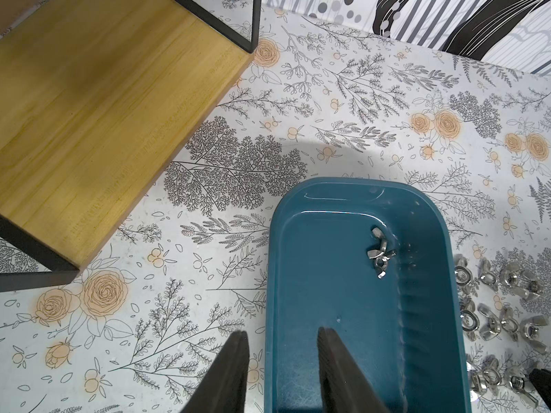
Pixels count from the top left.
- sensor-to-pixel <81, 166> distance (meters): 0.224
- camera-to-pixel <534, 355> distance (meters): 0.267
- line length pixel <228, 16> to pixel <6, 55> (meters): 0.229
- depth margin pixel <228, 16> over pixel <181, 255> (meters): 0.060
